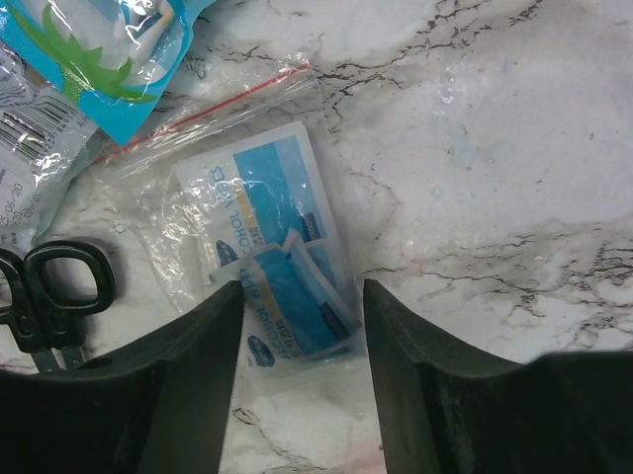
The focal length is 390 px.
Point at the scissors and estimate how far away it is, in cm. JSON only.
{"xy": [43, 321], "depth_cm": 15.7}
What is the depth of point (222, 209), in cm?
14.9
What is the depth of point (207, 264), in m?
0.159
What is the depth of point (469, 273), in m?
0.160
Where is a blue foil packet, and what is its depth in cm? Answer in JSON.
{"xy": [111, 53], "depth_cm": 12.5}
